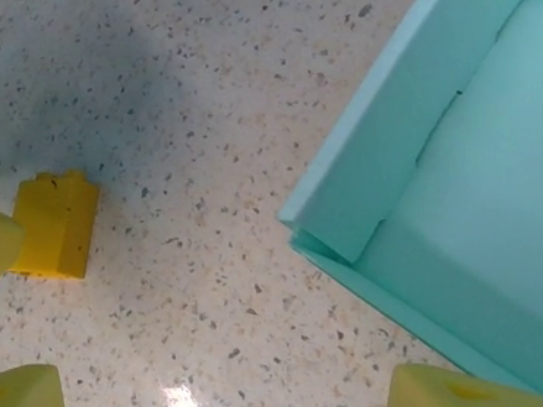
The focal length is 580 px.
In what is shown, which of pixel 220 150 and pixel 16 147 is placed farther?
pixel 16 147

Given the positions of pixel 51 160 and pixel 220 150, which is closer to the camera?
pixel 220 150

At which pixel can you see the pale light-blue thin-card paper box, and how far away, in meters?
[521,191], 0.164 meters

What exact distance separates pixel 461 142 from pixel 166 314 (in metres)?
0.112

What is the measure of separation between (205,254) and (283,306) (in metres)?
0.035

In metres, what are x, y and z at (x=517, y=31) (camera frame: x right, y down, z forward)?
(0.073, -0.052, 0.177)

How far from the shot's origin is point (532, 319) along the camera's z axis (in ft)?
0.505

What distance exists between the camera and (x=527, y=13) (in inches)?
6.96

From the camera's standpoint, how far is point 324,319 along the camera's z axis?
0.580ft

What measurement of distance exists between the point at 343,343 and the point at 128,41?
0.531 feet

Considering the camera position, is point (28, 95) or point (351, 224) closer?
point (351, 224)

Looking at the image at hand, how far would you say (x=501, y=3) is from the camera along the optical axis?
168mm

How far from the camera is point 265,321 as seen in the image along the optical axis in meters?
0.184

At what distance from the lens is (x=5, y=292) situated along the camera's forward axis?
23.8cm

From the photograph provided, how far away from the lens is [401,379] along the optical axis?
0.091m

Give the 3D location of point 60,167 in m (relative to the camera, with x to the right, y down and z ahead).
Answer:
(-0.093, -0.016, 0.245)

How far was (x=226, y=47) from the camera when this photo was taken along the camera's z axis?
224mm

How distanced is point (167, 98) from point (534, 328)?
15.3cm
